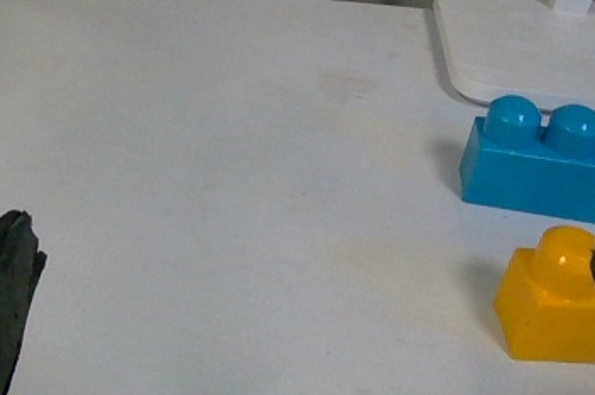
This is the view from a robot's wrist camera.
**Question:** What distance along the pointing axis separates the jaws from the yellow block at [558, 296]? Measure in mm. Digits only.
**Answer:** 122

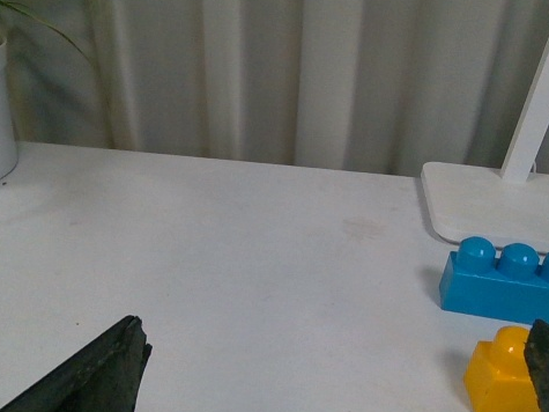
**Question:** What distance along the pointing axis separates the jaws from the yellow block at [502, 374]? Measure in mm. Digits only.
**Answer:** 123

